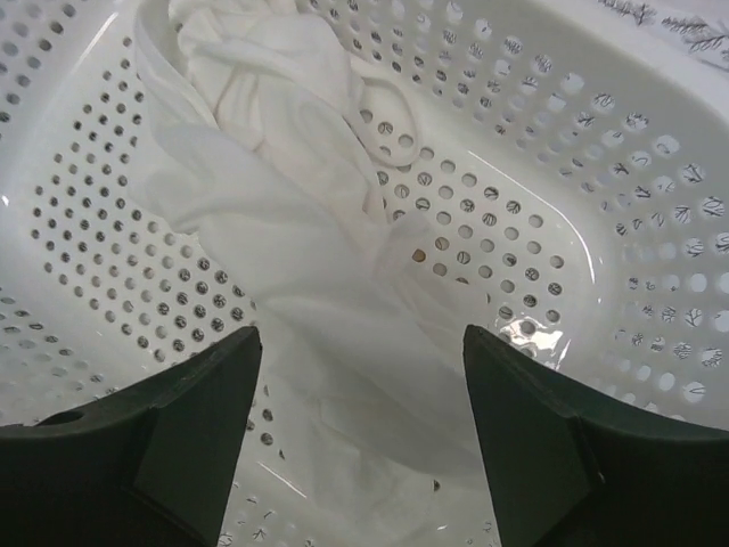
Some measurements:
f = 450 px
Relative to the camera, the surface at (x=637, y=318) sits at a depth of seventeen centimetres.
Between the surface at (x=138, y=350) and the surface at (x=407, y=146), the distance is seventeen centimetres.
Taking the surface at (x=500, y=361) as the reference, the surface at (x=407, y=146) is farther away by eleven centimetres.
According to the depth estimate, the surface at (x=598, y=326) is nineteen centimetres from the camera.
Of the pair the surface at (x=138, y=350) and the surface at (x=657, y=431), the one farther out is the surface at (x=138, y=350).
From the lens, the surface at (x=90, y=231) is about twenty-four centimetres away.
